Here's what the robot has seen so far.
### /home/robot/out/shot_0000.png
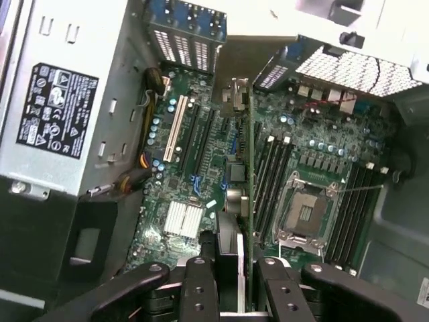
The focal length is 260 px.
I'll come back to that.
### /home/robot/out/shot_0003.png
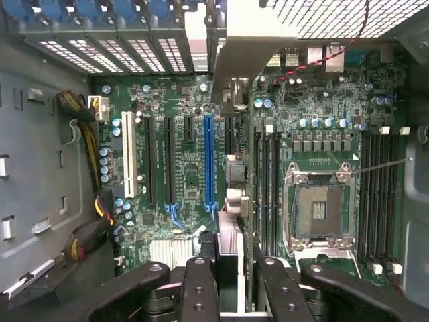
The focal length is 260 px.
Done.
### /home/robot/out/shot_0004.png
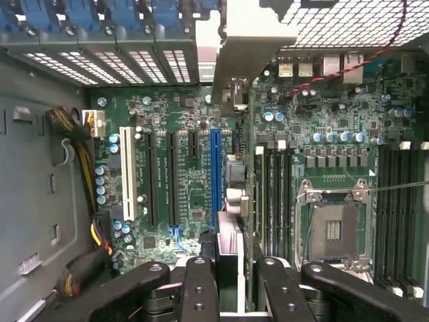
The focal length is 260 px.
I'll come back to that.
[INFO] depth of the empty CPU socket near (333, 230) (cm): 26.0
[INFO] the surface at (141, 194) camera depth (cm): 25.0
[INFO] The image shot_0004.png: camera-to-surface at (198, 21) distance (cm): 13.8
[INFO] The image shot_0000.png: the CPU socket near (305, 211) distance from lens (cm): 35.4
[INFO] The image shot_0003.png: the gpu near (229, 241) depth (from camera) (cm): 12.2
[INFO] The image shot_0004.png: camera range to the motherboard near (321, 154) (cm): 25.3
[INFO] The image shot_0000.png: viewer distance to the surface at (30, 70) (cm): 19.8
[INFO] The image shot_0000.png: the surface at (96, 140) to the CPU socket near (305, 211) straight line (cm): 27.2
